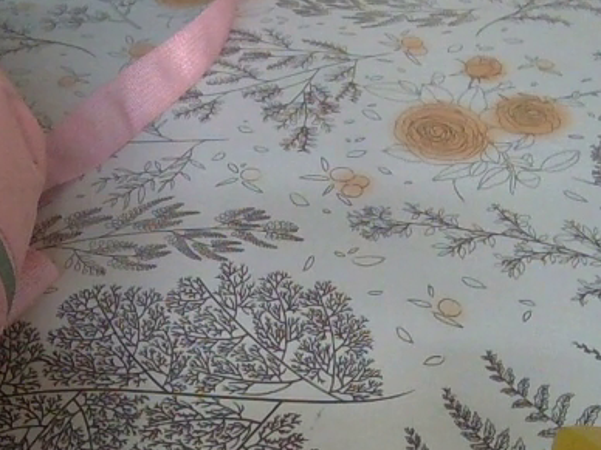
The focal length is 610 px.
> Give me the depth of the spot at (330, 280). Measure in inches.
approx. 8.4 in
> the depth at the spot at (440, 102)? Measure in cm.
approx. 28.3 cm
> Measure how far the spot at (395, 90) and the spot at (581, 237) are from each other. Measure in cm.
approx. 10.7 cm
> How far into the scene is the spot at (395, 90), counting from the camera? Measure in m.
approx. 0.289 m
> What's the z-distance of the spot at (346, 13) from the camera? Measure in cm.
approx. 33.8 cm
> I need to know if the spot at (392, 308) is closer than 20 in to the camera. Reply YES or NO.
YES
